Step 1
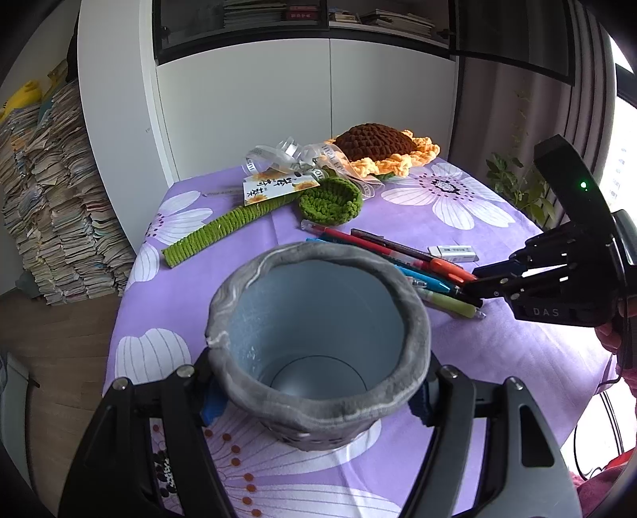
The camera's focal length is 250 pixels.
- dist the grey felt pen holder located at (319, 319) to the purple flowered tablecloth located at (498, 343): 16.3 centimeters
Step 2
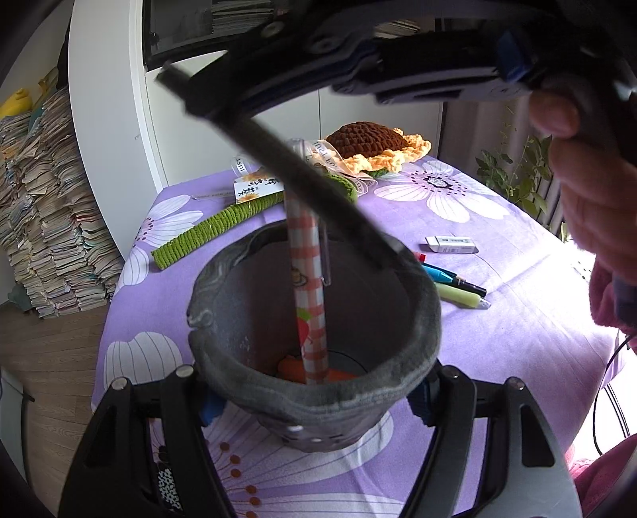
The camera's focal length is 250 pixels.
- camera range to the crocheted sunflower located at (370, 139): 30.9 centimeters
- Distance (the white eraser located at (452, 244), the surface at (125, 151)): 80.0 centimeters
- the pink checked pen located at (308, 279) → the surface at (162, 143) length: 77.6 centimeters
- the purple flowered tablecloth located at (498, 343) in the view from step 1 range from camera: 15.9 centimeters
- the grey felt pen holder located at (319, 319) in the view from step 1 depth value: 11.7 centimeters
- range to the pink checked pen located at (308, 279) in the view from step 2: 8.0 centimeters
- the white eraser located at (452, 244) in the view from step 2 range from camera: 22.7 centimeters
